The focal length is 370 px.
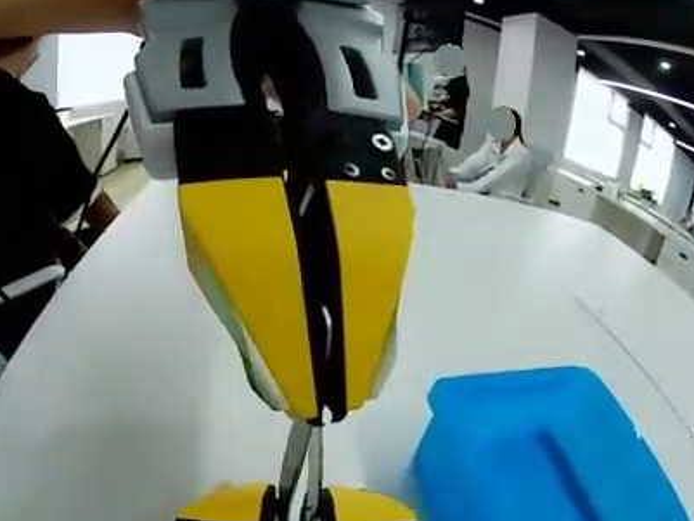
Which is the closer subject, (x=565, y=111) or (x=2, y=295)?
(x=2, y=295)

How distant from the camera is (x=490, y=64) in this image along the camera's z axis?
13.270 ft

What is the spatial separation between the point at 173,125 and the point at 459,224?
0.541m

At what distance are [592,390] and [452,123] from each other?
7.374 ft

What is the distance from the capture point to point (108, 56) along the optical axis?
328.2 cm

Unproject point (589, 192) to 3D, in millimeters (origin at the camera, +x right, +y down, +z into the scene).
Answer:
(2059, -656, 2590)

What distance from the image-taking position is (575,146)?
4117 mm

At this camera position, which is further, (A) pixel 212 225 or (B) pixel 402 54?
(B) pixel 402 54

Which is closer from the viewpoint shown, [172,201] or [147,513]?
[147,513]

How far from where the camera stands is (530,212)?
0.805m

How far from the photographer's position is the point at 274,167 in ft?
0.236

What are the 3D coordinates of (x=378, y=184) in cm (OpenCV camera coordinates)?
(0.7, -1.7, 8.0)

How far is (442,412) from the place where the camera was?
0.143m

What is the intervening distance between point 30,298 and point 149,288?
0.462 meters

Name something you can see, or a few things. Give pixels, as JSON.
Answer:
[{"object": "thin silver tweezers", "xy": [298, 488]}]

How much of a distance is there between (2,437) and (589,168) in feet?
18.728

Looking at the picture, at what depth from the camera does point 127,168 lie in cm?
375.4

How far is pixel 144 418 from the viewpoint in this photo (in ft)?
0.530
